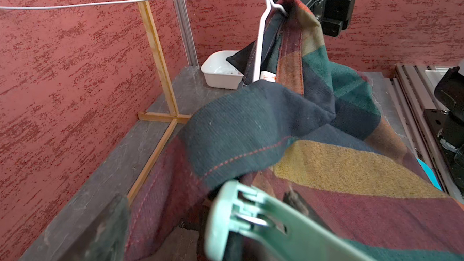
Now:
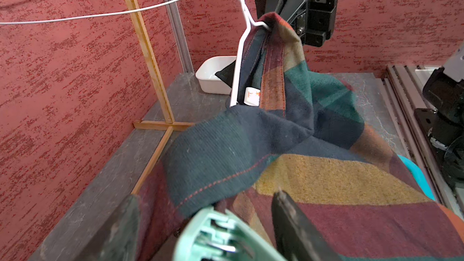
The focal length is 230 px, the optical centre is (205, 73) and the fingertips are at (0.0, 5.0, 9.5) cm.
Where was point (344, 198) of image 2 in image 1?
[361, 188]
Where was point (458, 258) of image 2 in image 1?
out of view
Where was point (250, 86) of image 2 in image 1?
[265, 70]
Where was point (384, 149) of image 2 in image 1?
[398, 145]
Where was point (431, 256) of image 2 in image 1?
[449, 251]
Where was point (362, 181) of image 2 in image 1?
[378, 172]
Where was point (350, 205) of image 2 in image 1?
[367, 196]
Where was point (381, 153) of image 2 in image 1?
[395, 149]
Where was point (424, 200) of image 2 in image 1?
[442, 195]
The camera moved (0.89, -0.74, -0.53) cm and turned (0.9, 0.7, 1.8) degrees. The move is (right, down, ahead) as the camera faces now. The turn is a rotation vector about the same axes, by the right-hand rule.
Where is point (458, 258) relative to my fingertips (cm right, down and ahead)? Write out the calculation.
In image 1: out of view, so can't triangulate
Depth ~ 16.5 cm
Right of the camera ~ 18.2 cm
Down from the camera ~ 12.5 cm
Offset = (right, down, depth) - fingertips = (18.2, 12.5, 16.5) - (0.0, 5.0, 9.5) = (18.2, 7.5, 7.0) cm
Would the fingertips close on that exact spot? no
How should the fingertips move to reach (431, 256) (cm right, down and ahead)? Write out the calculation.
In image 1: (449, 251)
Lens distortion: small
Corrected for the turn = (449, 251) rotated by (-0.9, -0.7, -1.8) degrees = (451, 247)
Shift in x = 451 - 431 = 20 px
Pixels from centre = 451 - 205 = 246 px
Depth = (focal length * move right - pixels from centre * move ahead) / shift = (230 * 0.89 - 246 * (-0.53)) / 20 = (204.7 - (-130.38)) / 20 = 335.08 / 20 = 16.8 cm
Right of the camera ~ 16.6 cm
Down from the camera ~ 12.6 cm
Offset = (right, down, depth) - fingertips = (16.6, 12.6, 16.8) - (0.0, 5.0, 9.5) = (16.6, 7.6, 7.3) cm
Would the fingertips close on that exact spot? no
